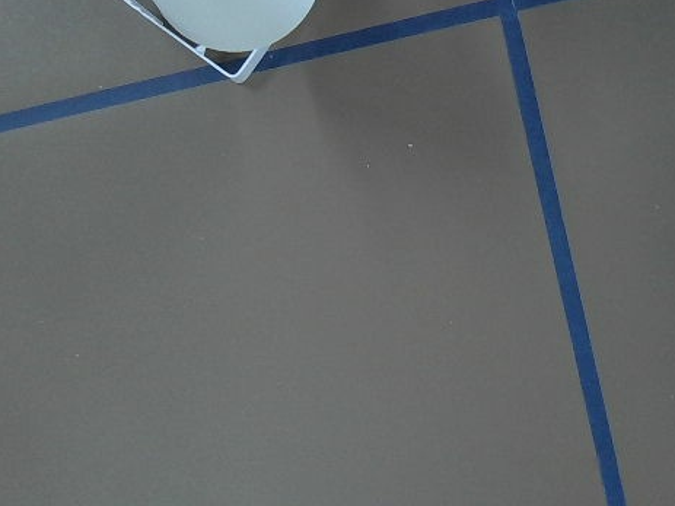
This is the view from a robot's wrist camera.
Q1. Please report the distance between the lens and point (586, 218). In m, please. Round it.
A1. 0.36

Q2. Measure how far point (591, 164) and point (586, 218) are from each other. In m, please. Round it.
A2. 0.03

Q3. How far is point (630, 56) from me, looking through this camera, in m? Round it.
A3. 0.36

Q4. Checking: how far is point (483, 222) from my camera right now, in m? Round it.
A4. 0.37

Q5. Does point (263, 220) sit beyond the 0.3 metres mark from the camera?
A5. yes

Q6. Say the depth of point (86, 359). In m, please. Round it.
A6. 0.40

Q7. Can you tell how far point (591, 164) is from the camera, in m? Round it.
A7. 0.36

